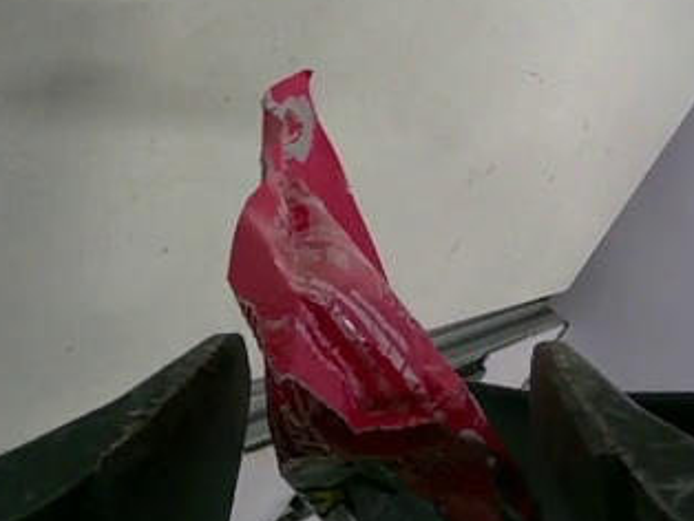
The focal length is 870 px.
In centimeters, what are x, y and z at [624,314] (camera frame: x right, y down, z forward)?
(25.0, 4.9, 76.5)

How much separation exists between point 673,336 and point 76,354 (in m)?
0.613

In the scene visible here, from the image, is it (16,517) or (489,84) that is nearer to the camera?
(16,517)

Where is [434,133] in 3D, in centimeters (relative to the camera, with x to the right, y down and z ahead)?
(3.5, -5.0, 34.0)

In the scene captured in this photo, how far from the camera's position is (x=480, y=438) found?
0.409 feet

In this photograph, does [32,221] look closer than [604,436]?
No

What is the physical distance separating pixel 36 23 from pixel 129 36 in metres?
0.024

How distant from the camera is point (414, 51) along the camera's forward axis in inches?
11.42

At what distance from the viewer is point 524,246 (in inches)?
21.44

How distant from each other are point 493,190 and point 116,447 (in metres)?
0.358

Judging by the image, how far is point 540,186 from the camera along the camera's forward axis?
491 millimetres

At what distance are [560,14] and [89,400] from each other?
0.792 feet

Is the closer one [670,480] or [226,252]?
[670,480]

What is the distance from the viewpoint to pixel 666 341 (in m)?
0.748

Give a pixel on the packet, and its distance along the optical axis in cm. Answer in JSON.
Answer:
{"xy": [348, 360], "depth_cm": 12.3}

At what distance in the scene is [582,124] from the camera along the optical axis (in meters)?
0.481

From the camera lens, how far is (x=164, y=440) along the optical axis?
107 millimetres

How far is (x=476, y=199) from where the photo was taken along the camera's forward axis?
42.2cm
